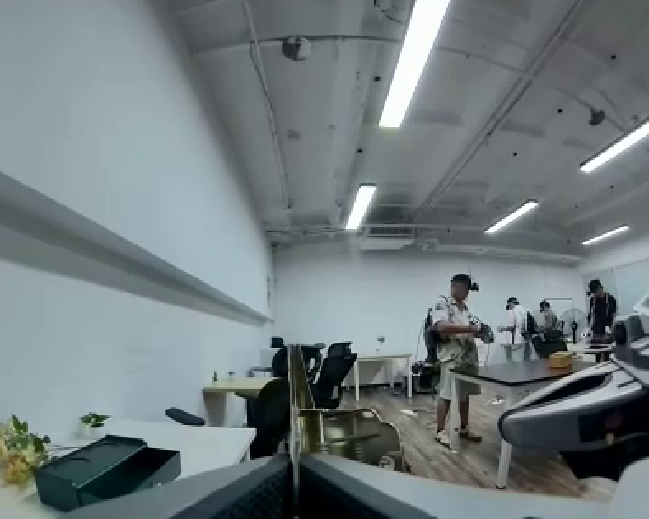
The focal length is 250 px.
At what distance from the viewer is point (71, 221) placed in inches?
22.50

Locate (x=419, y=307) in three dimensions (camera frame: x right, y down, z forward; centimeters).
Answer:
(184.6, 86.1, 470.9)

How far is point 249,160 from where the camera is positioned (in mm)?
2888

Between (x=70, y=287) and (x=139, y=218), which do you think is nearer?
(x=70, y=287)

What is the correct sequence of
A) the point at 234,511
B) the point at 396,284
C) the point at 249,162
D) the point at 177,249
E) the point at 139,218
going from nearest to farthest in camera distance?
the point at 234,511 → the point at 139,218 → the point at 177,249 → the point at 249,162 → the point at 396,284

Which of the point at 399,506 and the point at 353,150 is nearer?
the point at 399,506

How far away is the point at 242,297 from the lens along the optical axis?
2.422 metres

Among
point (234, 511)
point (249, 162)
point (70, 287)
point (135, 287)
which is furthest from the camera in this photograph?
point (249, 162)

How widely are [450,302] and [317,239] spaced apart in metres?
3.210

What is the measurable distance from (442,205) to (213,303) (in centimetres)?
442.5

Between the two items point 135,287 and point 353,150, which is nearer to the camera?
point 135,287

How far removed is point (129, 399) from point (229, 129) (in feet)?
8.384

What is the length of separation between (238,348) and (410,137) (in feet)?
10.608

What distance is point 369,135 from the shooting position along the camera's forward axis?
2.990 meters

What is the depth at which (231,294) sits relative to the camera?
2.046m

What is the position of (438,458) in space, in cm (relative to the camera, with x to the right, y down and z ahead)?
(103.0, 156.7, 157.9)

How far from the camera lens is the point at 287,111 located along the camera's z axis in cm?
246.3

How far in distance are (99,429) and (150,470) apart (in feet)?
1.226

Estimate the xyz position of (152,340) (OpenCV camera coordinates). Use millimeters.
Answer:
(-872, 373, 1031)

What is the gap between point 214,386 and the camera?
152.9 cm

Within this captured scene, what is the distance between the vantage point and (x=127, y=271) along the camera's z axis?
0.936 meters

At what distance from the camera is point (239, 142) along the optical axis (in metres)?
2.618

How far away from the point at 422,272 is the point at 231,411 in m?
4.316
